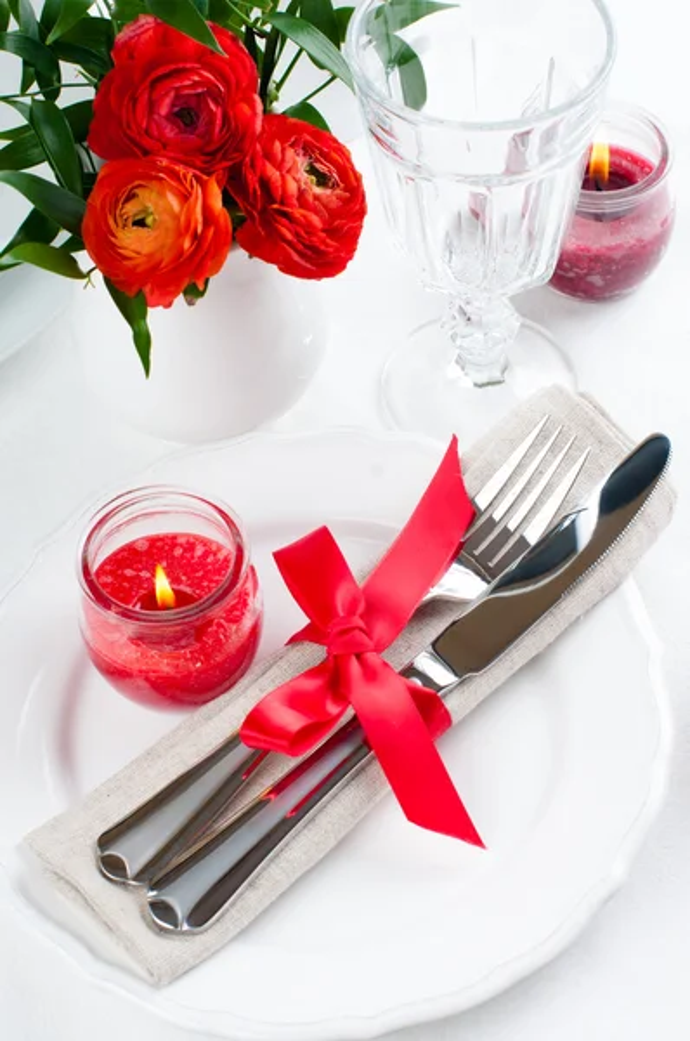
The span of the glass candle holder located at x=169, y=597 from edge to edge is 55 mm.
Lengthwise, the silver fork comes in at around 189 mm.
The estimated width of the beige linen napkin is 78 mm.
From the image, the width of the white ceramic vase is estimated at 80 mm.
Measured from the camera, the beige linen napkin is 613 mm away.
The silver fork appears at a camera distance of 650 mm.
